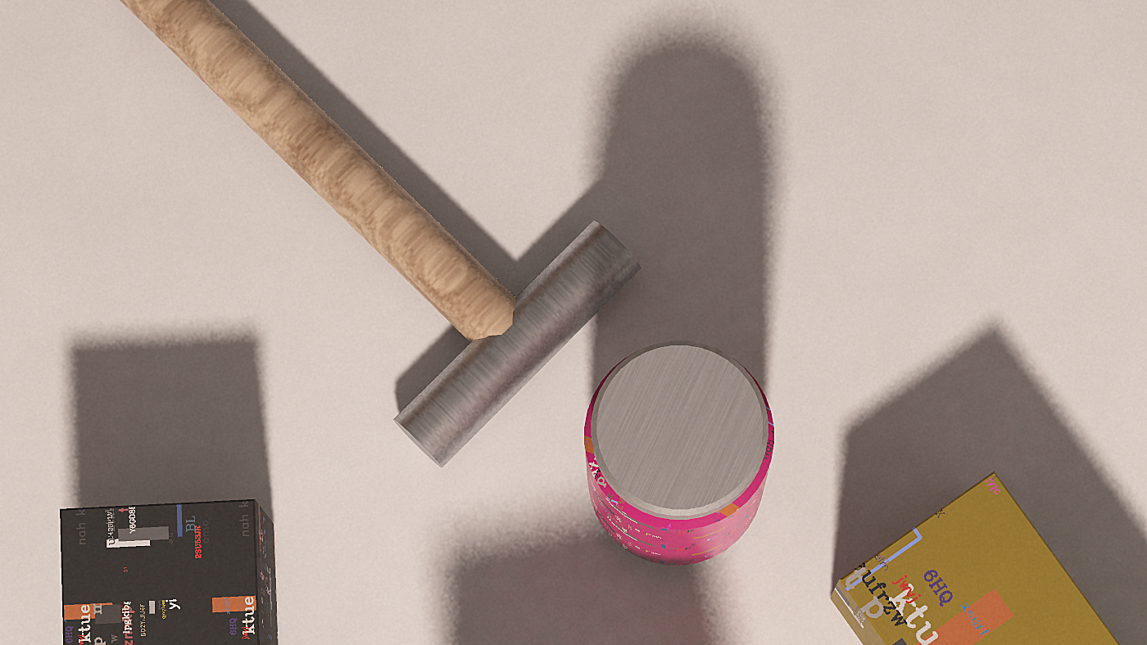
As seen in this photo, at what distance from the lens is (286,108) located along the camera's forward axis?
148.1cm

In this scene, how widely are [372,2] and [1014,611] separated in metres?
0.357

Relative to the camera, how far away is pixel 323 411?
1.486 metres

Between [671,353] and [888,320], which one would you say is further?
[888,320]

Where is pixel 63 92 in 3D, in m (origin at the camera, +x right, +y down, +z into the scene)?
(-0.203, -0.092, 1.510)

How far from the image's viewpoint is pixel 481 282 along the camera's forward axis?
4.821 feet

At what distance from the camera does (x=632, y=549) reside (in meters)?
1.455

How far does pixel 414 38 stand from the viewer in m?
1.511

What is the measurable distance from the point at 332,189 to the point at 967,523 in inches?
11.07

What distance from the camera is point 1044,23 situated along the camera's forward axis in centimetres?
150.8

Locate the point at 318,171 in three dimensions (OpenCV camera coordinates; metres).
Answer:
(-0.099, -0.059, 1.479)

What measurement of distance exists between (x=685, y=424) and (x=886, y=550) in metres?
0.110

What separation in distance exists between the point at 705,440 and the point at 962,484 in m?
0.174

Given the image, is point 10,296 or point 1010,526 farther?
point 10,296

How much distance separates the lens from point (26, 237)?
150.0 centimetres

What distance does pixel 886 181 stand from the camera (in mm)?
1498

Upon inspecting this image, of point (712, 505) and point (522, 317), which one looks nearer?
point (712, 505)
